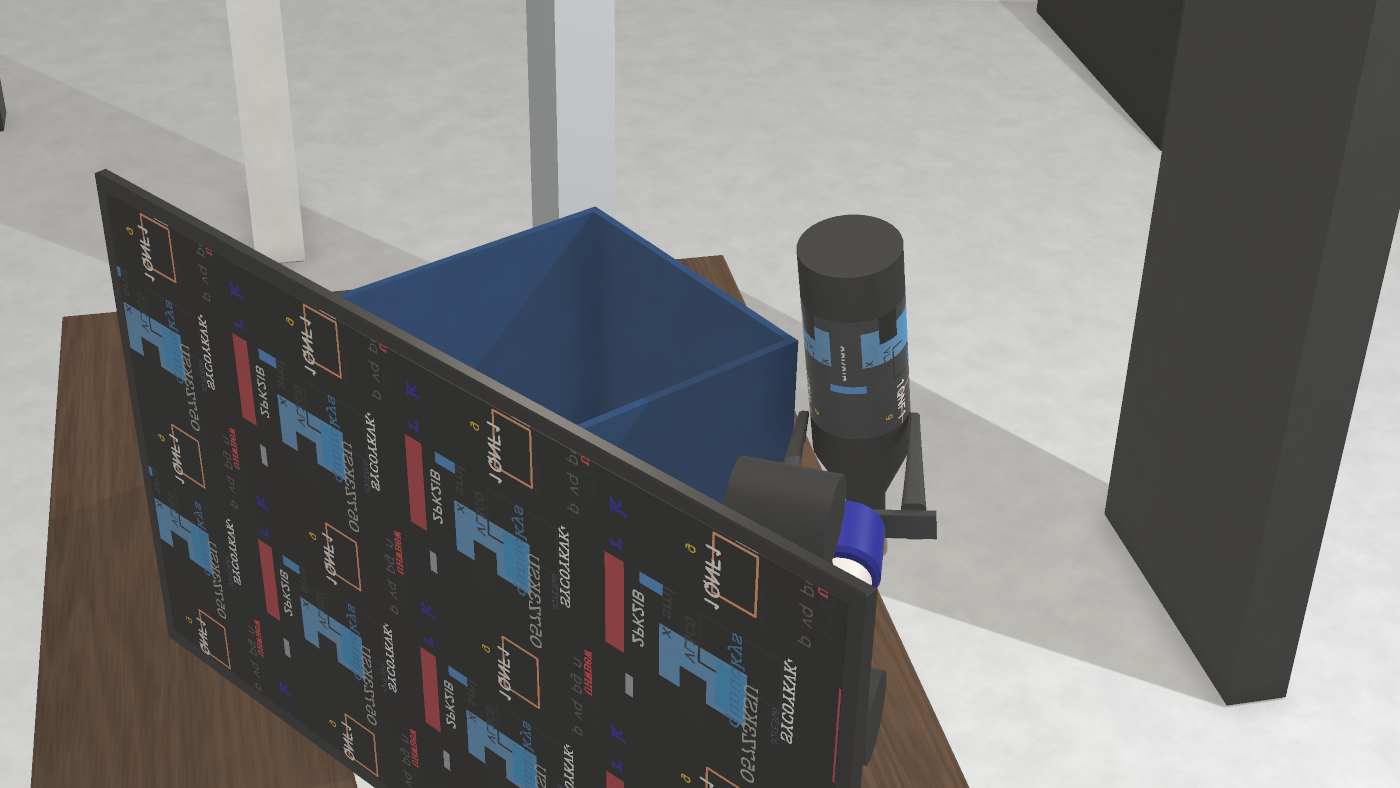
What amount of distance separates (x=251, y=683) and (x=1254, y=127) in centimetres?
166.6

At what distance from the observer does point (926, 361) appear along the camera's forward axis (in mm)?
3542

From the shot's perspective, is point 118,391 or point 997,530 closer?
point 118,391

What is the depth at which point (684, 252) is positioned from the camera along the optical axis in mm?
3842

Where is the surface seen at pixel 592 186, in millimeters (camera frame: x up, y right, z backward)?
(314, -163, -3114)

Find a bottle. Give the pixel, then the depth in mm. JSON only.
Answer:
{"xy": [856, 350], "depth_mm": 1473}

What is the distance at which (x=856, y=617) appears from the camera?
2.899ft

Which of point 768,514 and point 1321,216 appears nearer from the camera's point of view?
point 768,514

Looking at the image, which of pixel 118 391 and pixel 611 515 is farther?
pixel 118 391

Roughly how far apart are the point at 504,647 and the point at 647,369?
64.5 centimetres

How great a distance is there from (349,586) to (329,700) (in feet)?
0.36

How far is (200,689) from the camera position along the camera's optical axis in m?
1.53

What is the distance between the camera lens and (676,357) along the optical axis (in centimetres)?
166.8

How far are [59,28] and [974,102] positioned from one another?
205.4 cm

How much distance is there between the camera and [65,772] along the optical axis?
1455 millimetres

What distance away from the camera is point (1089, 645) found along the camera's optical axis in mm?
2924

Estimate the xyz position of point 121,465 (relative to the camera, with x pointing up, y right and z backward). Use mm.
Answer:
(-61, -496, -1765)

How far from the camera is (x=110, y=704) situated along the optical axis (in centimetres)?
151.5
